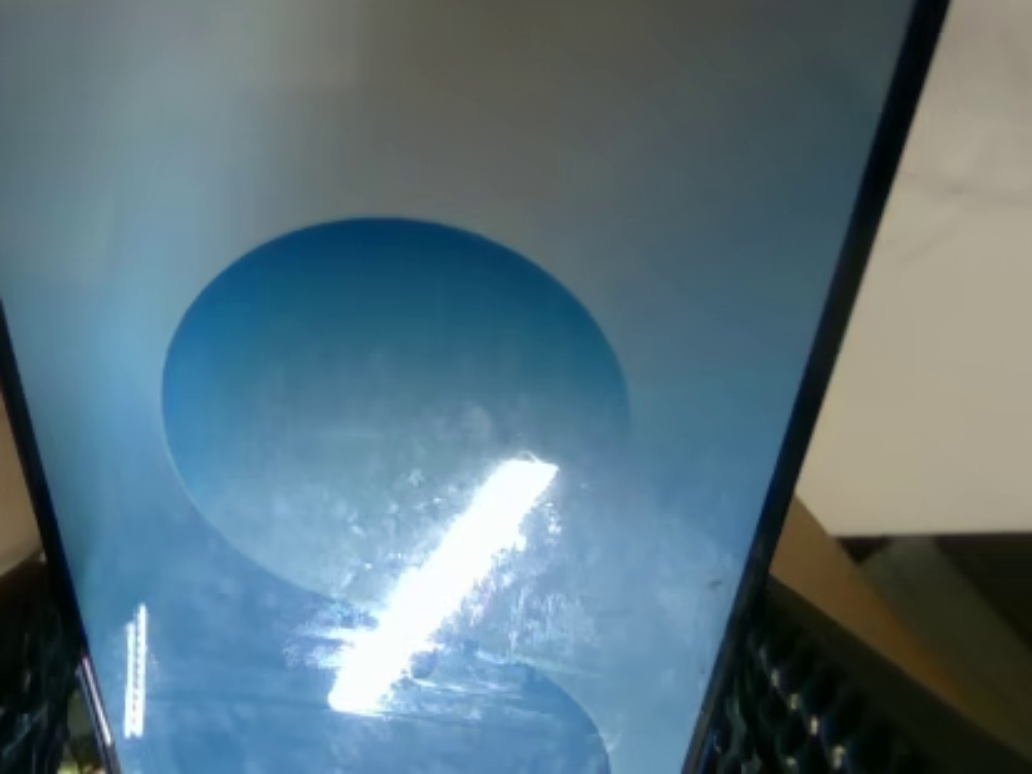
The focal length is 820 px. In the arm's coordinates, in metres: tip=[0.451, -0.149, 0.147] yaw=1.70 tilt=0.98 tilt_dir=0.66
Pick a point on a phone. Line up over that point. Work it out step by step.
Phone: at (419, 146)
Spot straight below the gripper: (399, 612)
Offset right in the image ≈ 0.023 m
Offset up in the image ≈ 0.043 m
Image right, in the arm's axes = (cos(yaw), sin(yaw)) = (cos(1.70), sin(1.70)) = (-0.129, 0.992)
Image up, in the arm's axes = (-sin(yaw), cos(yaw)) = (-0.992, -0.129)
Move = offset right × image right + offset up × image up = 0.023 × (-0.129, 0.992) + 0.043 × (-0.992, -0.129) = (-0.046, 0.017) m
Target = tip + move = (0.451, -0.149) + (-0.046, 0.017) = (0.405, -0.132) m
Distance to move = √((-0.046)² + 0.017²) = 0.049 m
Lined up before the move (within 0.02 m)? 0.049 ≥ 0.02, so no
